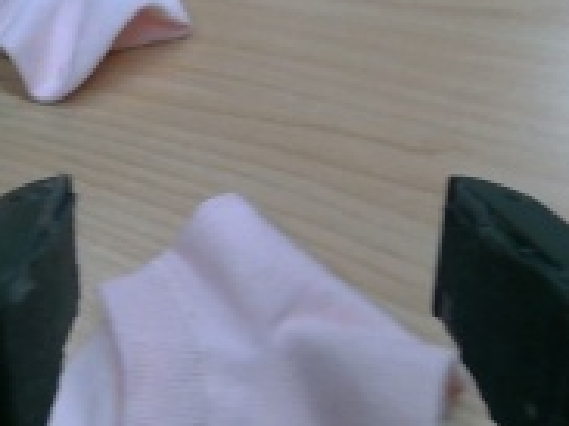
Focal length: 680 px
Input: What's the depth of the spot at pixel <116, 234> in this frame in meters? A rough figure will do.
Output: 0.21
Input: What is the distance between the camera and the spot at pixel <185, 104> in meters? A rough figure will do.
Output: 0.24
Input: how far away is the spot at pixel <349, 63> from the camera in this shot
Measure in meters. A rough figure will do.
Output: 0.25
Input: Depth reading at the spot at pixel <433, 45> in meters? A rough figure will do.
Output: 0.26
